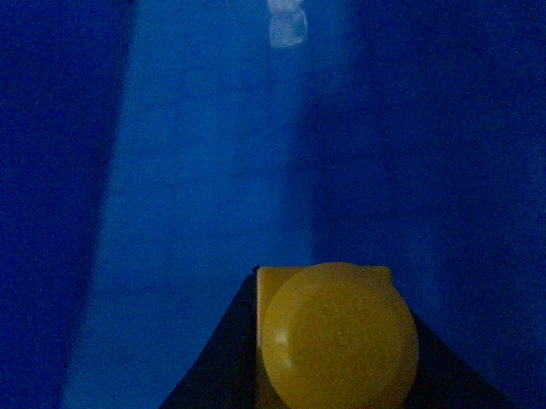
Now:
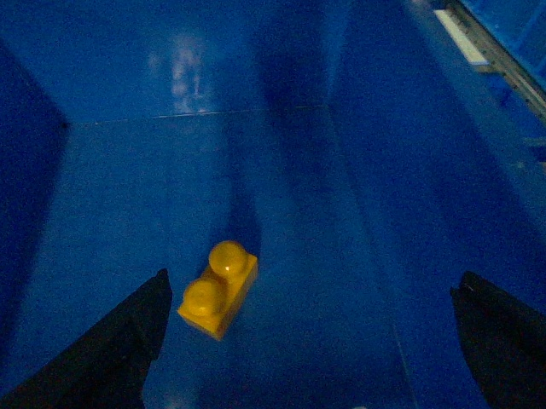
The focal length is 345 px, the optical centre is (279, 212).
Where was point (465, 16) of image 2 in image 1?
out of view
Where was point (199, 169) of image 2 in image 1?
[315, 31]
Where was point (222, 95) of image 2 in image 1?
out of view
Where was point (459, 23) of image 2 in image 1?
out of view
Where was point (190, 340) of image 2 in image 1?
hidden
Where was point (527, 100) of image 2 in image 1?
out of view
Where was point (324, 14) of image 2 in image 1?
out of view
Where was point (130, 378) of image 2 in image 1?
on the gripper
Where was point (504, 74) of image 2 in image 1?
out of view
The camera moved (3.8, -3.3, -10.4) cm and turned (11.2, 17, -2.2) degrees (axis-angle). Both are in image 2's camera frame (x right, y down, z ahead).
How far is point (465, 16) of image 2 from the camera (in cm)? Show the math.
Same point in image 1: out of view, so can't triangulate
Estimated depth ≈ 65.9 cm
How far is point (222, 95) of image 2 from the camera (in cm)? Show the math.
Same point in image 1: out of view, so can't triangulate
Estimated depth ≈ 37.5 cm
